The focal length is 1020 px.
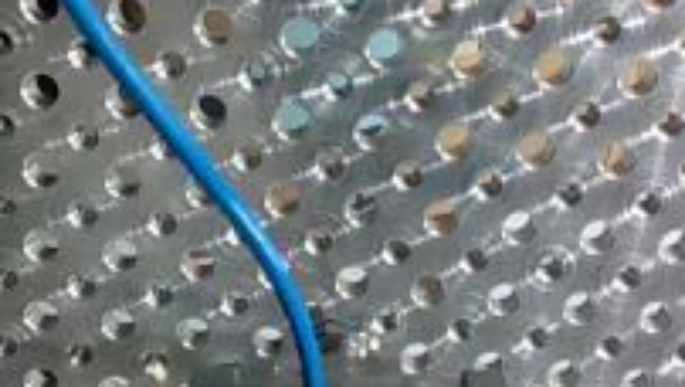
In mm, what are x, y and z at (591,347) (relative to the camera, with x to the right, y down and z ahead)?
(66, 41, 270)

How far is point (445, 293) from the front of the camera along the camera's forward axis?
10.45 inches

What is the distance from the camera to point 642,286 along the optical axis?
0.868ft

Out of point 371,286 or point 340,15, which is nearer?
point 340,15

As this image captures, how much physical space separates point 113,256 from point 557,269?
0.378ft

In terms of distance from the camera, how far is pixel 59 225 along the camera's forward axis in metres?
0.260

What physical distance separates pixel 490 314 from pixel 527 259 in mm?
18

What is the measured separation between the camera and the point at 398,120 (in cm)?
25.1

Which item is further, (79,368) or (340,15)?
(79,368)

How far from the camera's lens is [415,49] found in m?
0.245

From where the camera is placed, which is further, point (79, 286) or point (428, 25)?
point (79, 286)

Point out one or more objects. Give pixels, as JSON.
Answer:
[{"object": "blue cable", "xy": [154, 117]}]

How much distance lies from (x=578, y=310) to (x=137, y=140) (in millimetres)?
122

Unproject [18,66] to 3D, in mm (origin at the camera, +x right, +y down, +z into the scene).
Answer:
(-77, -30, 246)

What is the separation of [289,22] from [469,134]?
0.051 meters

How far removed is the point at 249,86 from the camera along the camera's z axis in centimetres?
24.9

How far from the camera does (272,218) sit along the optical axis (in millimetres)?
259

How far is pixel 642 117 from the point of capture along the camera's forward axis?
0.250 m
